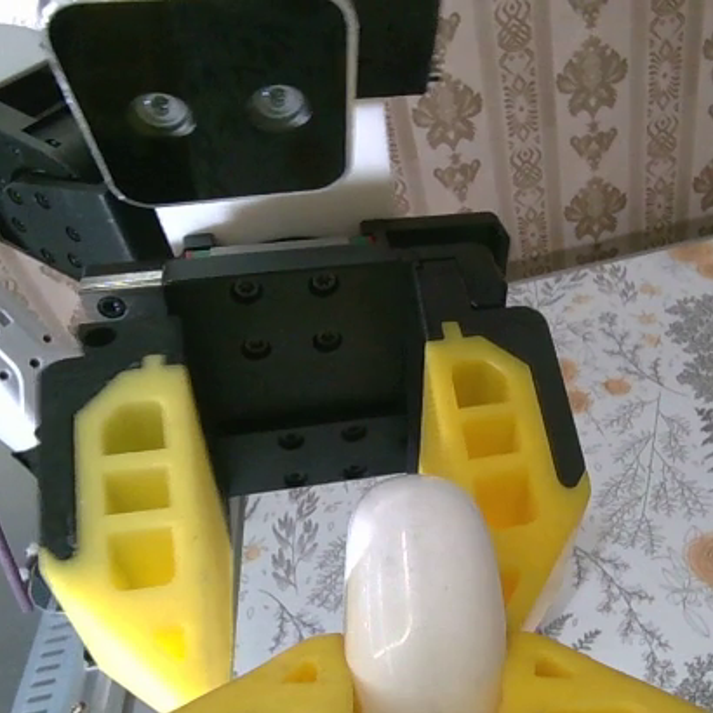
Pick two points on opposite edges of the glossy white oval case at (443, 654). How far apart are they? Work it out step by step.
Real size ≈ 1.9 cm
Opposite edges: (345, 654), (506, 654)
Apparent size = 506 − 345 = 161 px
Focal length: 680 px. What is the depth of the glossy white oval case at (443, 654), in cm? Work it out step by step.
Distance = focal length × real size / apparent size = 680 × 1.9 / 161 = 8.0 cm
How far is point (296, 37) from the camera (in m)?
0.094
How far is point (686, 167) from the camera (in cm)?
71.9
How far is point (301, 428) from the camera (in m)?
0.158
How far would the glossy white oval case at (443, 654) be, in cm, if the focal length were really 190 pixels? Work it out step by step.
Distance = focal length × real size / apparent size = 190 × 1.9 / 161 = 2.2 cm
